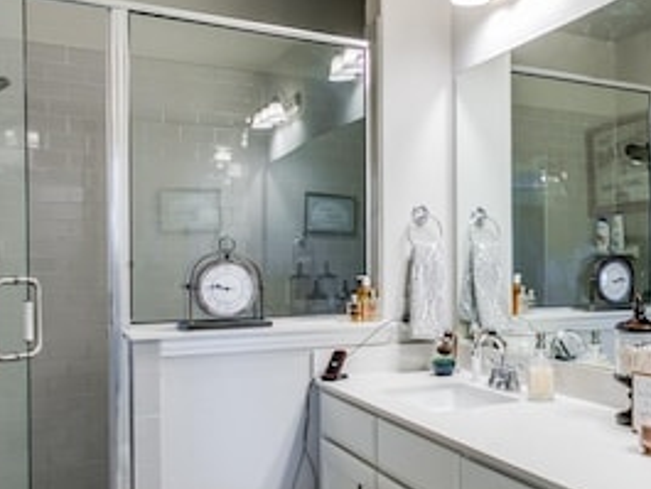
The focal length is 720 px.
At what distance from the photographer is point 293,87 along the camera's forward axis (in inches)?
118

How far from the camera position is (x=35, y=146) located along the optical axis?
3367 millimetres

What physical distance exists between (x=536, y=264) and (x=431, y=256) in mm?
449

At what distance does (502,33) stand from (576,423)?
1406 mm

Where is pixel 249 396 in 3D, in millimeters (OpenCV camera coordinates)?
(-226, 510, 2516)

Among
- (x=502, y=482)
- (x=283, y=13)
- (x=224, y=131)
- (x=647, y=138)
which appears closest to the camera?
(x=502, y=482)

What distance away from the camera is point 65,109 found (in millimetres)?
3378

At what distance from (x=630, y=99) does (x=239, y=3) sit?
7.48 feet

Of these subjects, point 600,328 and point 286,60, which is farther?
point 286,60

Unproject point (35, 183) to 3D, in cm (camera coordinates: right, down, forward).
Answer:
(-110, -24, 331)

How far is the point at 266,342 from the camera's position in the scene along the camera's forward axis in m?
2.53

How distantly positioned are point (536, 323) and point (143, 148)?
1529 millimetres

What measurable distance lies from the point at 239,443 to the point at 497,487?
1242 mm

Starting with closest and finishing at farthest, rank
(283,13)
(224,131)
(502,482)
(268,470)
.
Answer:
(502,482)
(268,470)
(224,131)
(283,13)

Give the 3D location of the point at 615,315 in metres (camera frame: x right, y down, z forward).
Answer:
(0.85, 0.21, 1.99)

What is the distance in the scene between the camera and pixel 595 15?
2.00m

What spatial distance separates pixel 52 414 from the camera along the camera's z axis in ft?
11.0

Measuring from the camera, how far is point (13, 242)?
2.30 meters

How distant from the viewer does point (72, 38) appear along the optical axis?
134 inches

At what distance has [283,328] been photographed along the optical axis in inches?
102

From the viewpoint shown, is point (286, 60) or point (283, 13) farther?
point (283, 13)

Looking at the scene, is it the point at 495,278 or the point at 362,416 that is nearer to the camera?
the point at 362,416

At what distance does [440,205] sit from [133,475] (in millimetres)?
1383
